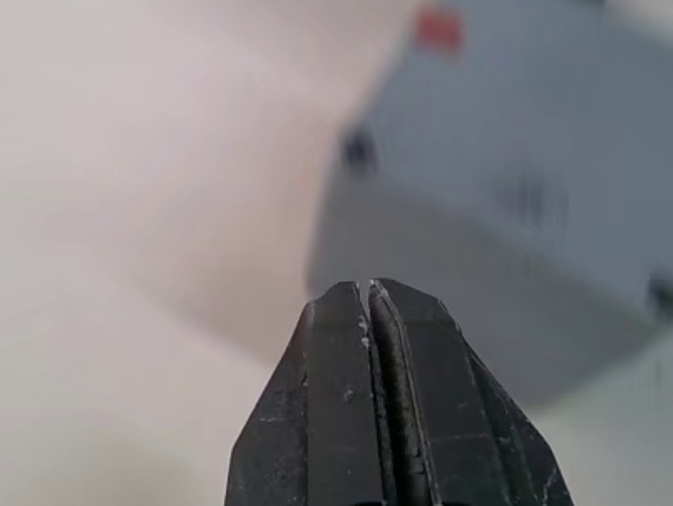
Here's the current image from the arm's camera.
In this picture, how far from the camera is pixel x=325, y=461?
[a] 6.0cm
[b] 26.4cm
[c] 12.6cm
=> [a] 6.0cm
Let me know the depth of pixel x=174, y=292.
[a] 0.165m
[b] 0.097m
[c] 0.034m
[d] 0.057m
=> [a] 0.165m
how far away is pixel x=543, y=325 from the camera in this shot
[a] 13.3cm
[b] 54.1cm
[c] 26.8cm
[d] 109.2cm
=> [a] 13.3cm
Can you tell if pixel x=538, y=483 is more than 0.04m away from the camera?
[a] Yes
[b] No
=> [a] Yes
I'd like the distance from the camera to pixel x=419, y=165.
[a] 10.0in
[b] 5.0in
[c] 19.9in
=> [b] 5.0in
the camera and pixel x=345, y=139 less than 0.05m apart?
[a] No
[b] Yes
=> [a] No
